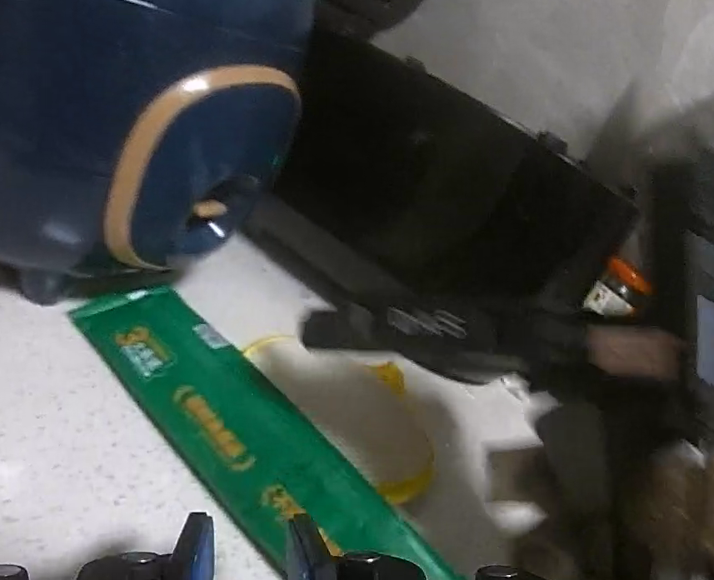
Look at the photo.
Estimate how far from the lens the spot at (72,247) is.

24.7 cm.

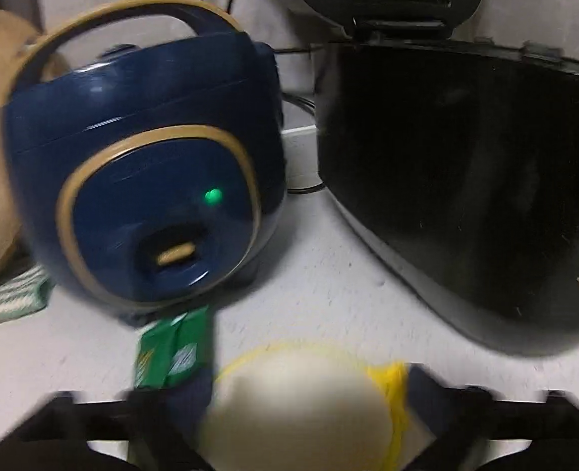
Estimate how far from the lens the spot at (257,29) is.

38.4 cm.

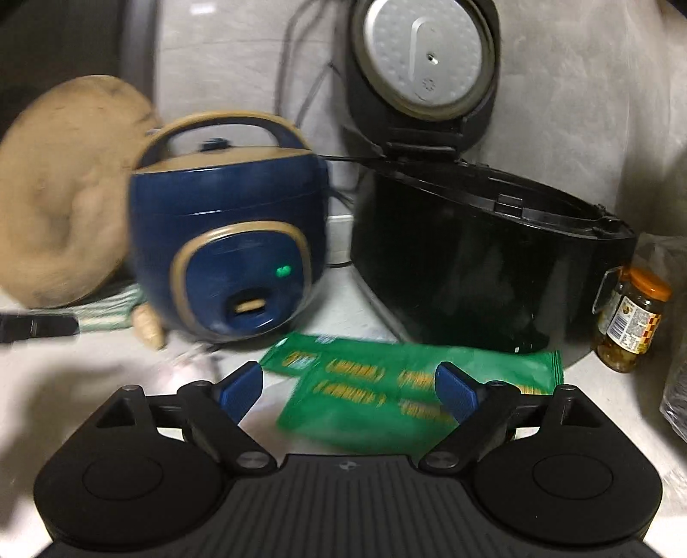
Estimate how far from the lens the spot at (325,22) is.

34.9 cm.

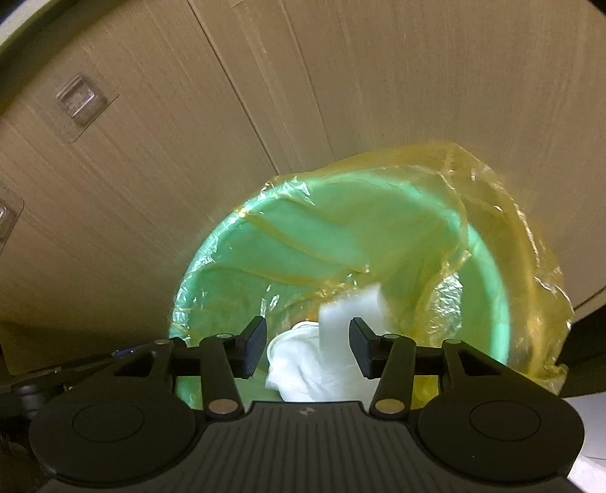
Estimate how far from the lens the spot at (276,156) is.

31.4 cm.

